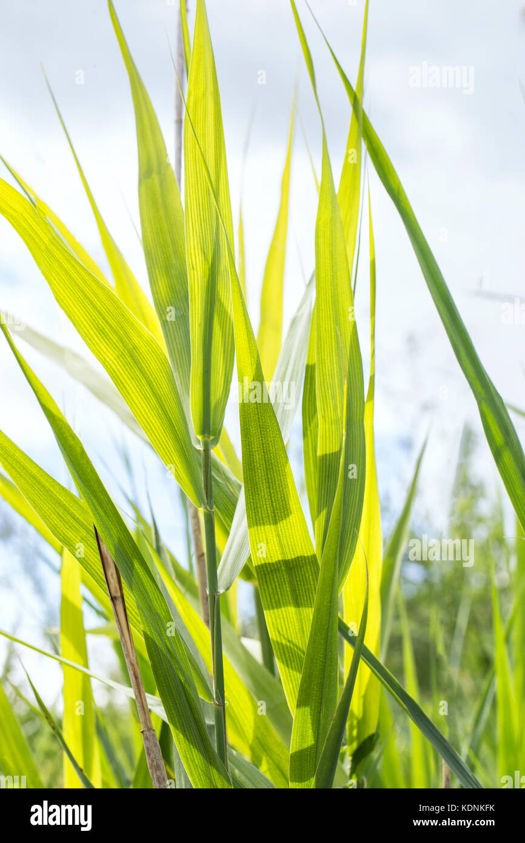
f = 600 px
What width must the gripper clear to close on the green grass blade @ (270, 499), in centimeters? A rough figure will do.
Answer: approximately 3 centimetres
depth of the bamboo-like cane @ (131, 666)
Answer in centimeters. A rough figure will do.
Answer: approximately 33 centimetres
